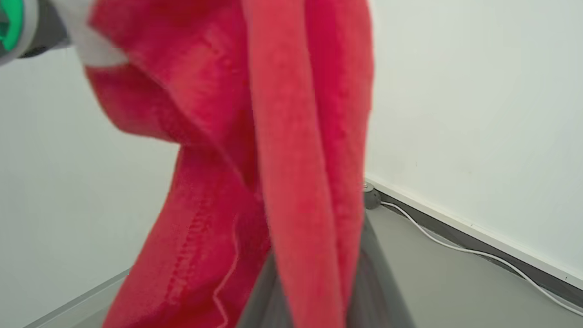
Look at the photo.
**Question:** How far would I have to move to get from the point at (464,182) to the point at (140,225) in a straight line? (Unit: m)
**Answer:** about 0.675 meters

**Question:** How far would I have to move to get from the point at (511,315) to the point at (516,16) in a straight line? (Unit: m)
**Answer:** about 0.506 meters

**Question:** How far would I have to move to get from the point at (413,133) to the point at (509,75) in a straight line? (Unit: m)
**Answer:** about 0.221 meters

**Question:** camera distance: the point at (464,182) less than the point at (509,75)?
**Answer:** no

